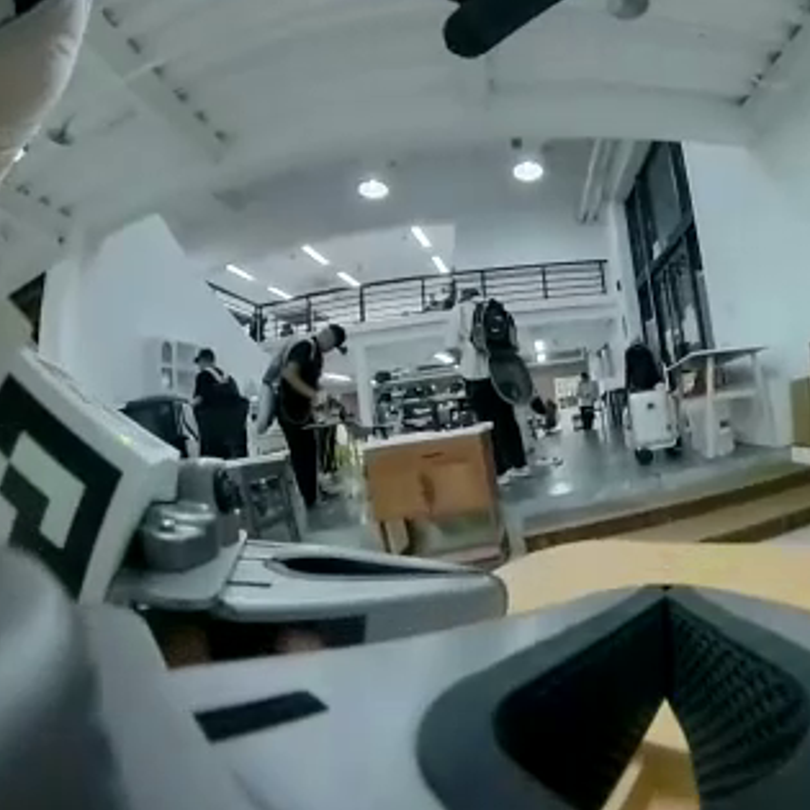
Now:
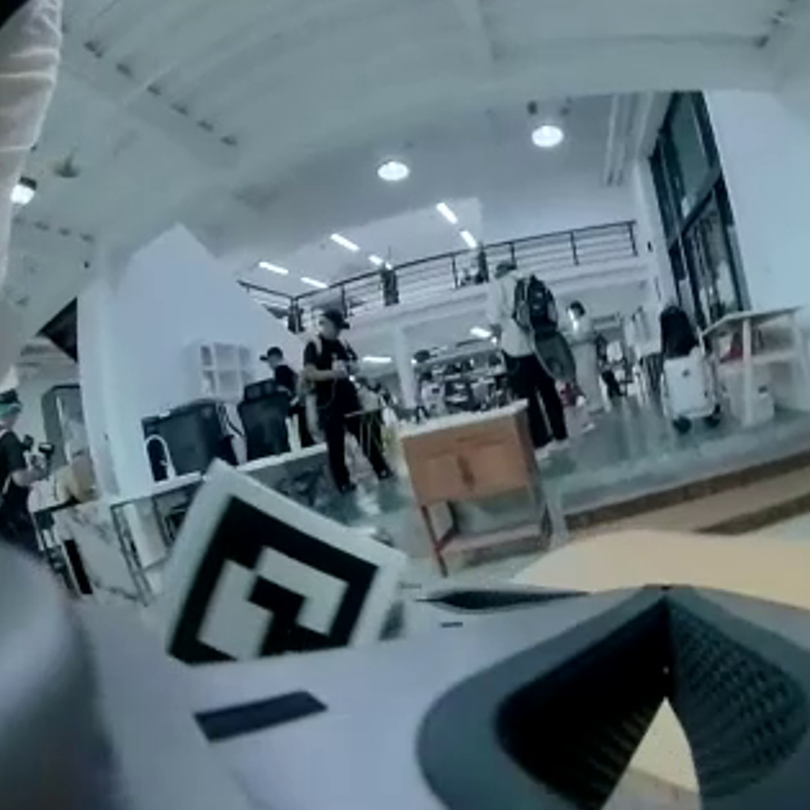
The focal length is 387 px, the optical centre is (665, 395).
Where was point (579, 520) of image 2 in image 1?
[539, 542]
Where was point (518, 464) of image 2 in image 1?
[481, 484]
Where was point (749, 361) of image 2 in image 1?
[711, 397]
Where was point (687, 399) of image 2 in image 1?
[650, 432]
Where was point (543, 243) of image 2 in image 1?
[515, 274]
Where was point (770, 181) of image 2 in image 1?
[738, 228]
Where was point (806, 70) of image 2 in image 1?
[777, 127]
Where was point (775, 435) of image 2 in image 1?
[735, 467]
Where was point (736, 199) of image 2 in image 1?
[705, 245]
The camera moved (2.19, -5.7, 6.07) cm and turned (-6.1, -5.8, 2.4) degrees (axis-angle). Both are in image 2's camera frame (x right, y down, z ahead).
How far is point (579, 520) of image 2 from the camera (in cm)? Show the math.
Same point in image 1: (539, 542)
Lens distortion: too large to triangulate
Depth ≈ 194.3 cm
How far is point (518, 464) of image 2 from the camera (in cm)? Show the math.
Same point in image 1: (481, 484)
Lens distortion: too large to triangulate
Depth ≈ 182.7 cm
